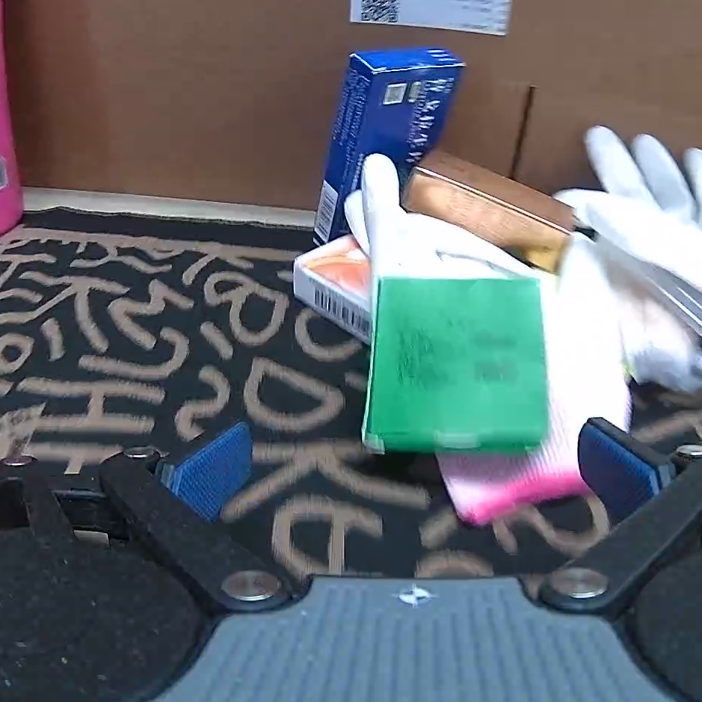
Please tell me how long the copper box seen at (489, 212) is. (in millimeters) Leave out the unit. 78
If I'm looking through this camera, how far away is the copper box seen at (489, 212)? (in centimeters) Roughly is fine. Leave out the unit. 26
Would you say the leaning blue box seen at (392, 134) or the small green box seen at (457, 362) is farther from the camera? leaning blue box
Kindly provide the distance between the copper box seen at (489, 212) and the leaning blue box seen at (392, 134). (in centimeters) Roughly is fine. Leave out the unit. 6
